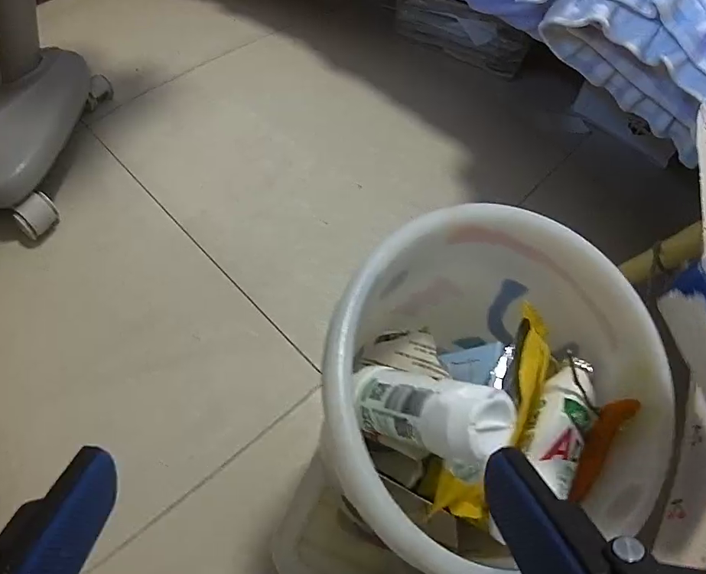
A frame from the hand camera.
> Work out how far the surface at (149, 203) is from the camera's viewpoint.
~60.1 cm
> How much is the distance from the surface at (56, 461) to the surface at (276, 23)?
~89.7 cm
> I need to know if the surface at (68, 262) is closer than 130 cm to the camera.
Yes
